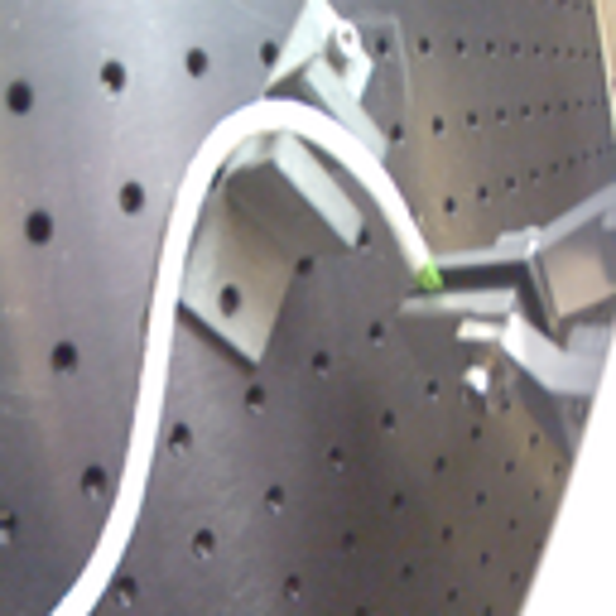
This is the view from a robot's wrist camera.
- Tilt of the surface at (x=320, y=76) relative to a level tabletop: 3°
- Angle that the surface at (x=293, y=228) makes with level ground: 88°
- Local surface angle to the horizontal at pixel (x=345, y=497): 0°
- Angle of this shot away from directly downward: 36°
